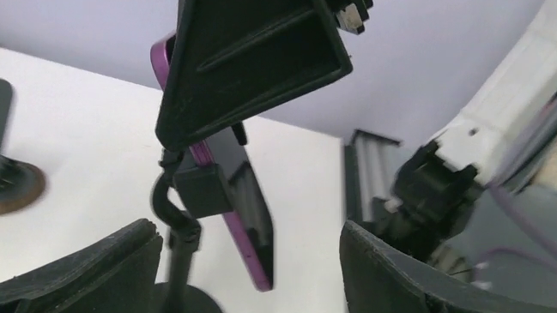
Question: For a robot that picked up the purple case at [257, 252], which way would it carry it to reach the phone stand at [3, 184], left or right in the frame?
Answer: left

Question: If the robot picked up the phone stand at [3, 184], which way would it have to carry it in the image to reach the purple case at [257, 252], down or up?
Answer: down

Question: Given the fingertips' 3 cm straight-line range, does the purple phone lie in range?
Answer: no

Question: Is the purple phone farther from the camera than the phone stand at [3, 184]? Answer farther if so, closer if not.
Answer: closer

